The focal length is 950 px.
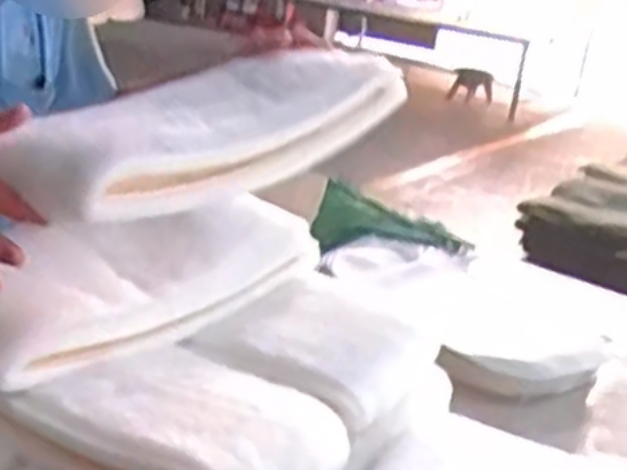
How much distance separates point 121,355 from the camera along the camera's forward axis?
2.899ft

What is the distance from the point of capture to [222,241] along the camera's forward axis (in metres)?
0.990

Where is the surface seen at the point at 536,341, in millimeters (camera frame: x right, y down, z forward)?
(317, 152, 1377)

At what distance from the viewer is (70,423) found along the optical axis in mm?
773

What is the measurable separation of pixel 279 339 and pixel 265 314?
0.047 m

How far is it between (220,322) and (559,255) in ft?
5.615

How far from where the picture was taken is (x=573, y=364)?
1.364 metres

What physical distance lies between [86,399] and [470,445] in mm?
358

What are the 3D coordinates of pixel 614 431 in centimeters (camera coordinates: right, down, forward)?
(40.9, 26.8, 132.3)

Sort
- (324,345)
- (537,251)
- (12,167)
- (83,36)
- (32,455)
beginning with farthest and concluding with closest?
(537,251), (83,36), (324,345), (32,455), (12,167)

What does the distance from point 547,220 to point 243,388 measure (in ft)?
5.941

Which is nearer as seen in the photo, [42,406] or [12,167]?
[12,167]

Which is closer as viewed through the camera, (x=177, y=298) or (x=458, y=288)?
(x=177, y=298)

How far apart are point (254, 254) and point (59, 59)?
323 mm

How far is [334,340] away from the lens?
0.972 meters

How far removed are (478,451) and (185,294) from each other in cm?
33.0

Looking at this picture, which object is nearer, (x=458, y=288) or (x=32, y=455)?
(x=32, y=455)

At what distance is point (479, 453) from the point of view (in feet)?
2.905

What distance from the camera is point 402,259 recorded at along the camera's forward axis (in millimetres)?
1680

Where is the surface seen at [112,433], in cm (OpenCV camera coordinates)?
(-16.2, 15.9, 75.3)

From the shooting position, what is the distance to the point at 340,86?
0.922m

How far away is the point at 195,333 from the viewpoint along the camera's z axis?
0.977 meters

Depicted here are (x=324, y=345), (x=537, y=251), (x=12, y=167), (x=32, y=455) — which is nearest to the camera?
(x=12, y=167)
